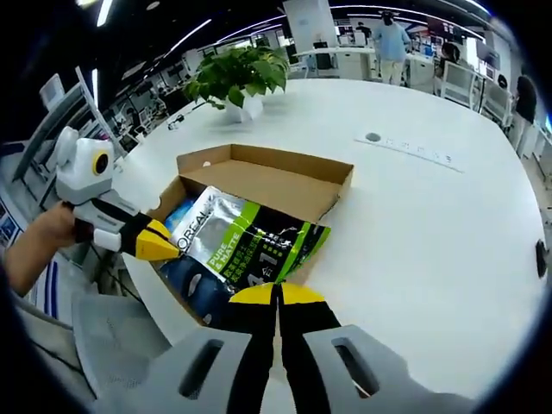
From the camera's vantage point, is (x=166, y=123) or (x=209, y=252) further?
(x=166, y=123)

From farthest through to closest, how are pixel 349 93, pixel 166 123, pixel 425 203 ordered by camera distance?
1. pixel 166 123
2. pixel 349 93
3. pixel 425 203

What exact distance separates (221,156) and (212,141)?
0.231 m

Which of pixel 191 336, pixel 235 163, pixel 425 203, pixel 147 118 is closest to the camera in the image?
pixel 191 336

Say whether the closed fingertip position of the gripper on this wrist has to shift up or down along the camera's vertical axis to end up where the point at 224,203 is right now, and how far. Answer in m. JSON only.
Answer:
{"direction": "up", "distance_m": 0.055}

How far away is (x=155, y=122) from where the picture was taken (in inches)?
161.94

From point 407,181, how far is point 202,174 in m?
0.397

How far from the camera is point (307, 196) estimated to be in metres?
0.255

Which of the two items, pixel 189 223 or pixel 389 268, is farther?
pixel 389 268

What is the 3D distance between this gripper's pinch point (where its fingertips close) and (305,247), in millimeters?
25

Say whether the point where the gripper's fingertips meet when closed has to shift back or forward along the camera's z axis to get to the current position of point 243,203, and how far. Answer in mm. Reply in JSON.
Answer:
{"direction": "forward", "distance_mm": 49}

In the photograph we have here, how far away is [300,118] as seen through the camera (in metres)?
0.532

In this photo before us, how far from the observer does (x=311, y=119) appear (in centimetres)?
51.0

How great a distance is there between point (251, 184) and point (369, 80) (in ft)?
11.167

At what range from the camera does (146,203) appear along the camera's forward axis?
480mm

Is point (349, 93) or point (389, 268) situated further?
point (349, 93)

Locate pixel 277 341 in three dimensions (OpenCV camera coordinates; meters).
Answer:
(0.000, 0.185, 0.191)

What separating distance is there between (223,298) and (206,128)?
0.755m

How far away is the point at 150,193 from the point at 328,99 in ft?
2.386

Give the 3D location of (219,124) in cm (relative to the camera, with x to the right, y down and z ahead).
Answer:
(-24.5, -33.5, 69.5)

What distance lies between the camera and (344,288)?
21.0 cm

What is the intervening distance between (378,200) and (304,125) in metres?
0.326

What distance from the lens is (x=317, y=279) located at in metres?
0.230

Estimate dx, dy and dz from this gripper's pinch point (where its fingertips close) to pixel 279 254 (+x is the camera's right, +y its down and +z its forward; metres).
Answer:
(-0.009, -0.014, 0.014)

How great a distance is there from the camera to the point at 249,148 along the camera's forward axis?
39.5 centimetres

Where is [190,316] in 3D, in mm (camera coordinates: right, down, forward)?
(-143, 186, 232)

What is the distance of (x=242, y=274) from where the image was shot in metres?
0.145
